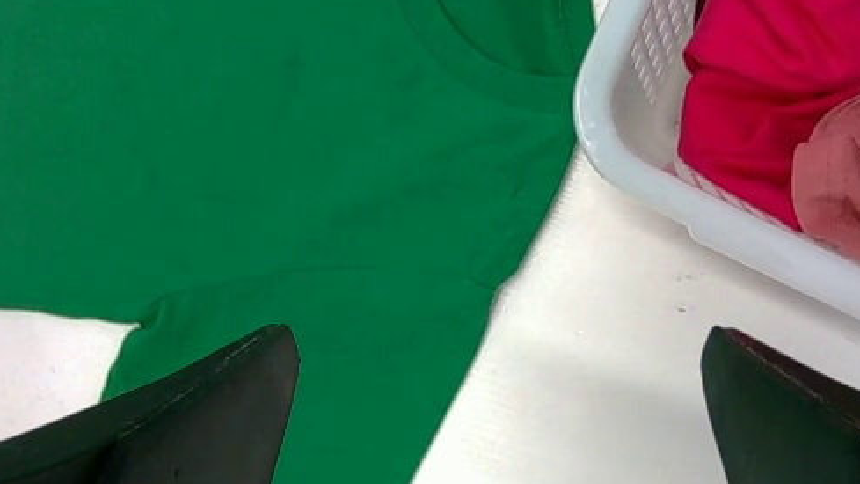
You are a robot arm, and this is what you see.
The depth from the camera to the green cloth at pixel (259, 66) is thirty-seven centimetres.
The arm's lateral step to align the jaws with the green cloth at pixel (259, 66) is thirteen centimetres to the left.
